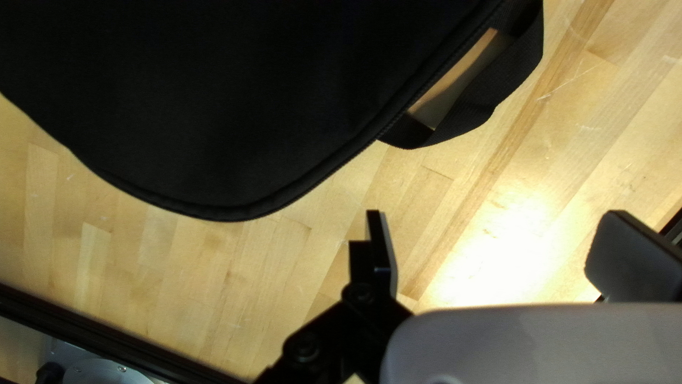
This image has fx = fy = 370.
> Taking depth into account, what's the distance between the spot at pixel (477, 257) and the spot at pixel (289, 159)? [millimetres]
201 mm
> Between the spot at pixel (160, 62) and the spot at pixel (474, 323), which is further from where the shot was taken?
the spot at pixel (160, 62)
> hey which is further back, the spot at pixel (491, 328) or the spot at pixel (283, 105)
the spot at pixel (283, 105)
> What's the straight distance from the spot at pixel (283, 105) over to the spot at pixel (491, 328)? [millimetres]
128 mm
> How far apart, point to point, are the spot at pixel (474, 323) and the spot at pixel (146, 85)? [millimetres]
173 mm
